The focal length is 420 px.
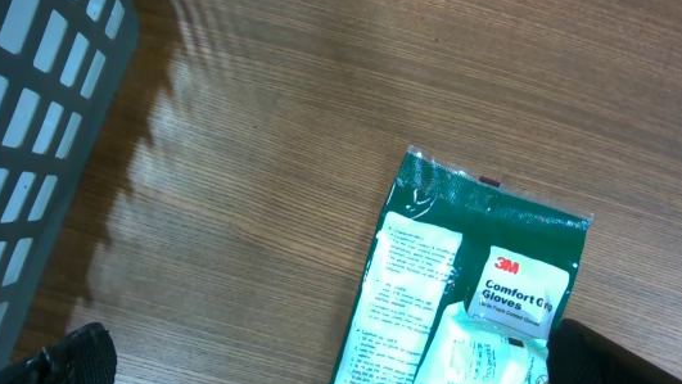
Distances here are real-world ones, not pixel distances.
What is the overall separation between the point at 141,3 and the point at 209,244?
0.173m

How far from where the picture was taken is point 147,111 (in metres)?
0.279

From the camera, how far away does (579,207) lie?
29.3 centimetres

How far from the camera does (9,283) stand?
0.716 feet

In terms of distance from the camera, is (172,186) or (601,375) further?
(172,186)

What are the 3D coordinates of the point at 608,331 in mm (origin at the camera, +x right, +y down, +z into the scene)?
(185, 97, 288)

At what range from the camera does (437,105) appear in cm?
29.2

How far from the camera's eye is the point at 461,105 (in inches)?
11.53

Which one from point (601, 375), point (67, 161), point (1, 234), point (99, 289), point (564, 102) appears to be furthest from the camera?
point (564, 102)

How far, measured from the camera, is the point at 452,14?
0.976 feet

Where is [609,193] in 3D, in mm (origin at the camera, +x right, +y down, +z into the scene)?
(189, 1, 295)

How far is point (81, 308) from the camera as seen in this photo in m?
0.267

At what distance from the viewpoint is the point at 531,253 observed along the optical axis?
275mm

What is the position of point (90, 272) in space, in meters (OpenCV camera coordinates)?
(-0.165, 0.053, 0.269)

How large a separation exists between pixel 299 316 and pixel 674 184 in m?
0.280

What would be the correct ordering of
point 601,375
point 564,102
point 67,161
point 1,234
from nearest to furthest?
point 601,375 → point 1,234 → point 67,161 → point 564,102

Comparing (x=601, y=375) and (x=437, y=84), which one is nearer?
(x=601, y=375)

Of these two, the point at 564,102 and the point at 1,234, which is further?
the point at 564,102

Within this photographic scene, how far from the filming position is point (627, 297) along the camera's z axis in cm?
29.0

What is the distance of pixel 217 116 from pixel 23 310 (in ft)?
0.568

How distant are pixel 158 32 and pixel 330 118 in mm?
132

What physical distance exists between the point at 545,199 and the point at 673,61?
14.2 centimetres

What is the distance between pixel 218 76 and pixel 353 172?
0.113m
